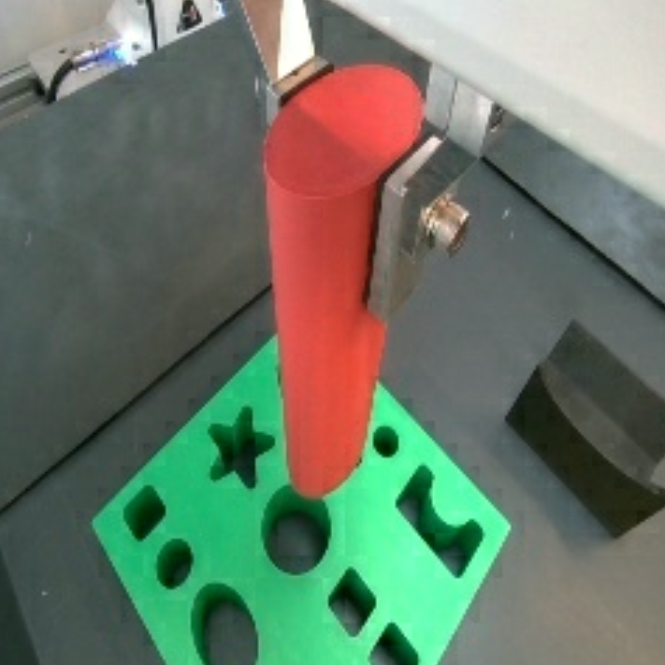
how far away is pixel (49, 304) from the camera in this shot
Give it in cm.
37.0 centimeters

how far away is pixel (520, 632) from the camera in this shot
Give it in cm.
35.5 centimeters

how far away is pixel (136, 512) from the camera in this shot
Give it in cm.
34.3 centimeters

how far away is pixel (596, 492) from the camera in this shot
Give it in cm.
38.8 centimeters

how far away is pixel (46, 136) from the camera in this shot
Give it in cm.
36.1 centimeters

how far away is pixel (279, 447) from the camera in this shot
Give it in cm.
35.9 centimeters

